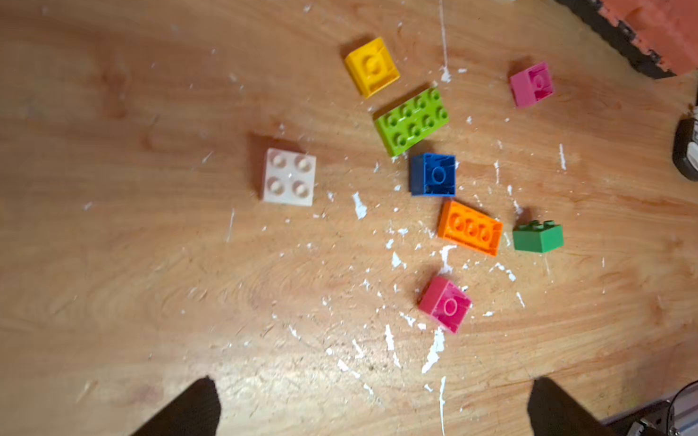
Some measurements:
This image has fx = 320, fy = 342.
Query: What is the depth value of the spot at (334, 61)? Use centimetres.
Result: 24.3cm
Query: Which one is closer to the lens, the spot at (430, 391) or the spot at (63, 32), in this image?
Result: the spot at (63, 32)
Query: Taking 31cm as the threshold, is the spot at (304, 231) beyond it from the camera? (yes/no)
Result: no
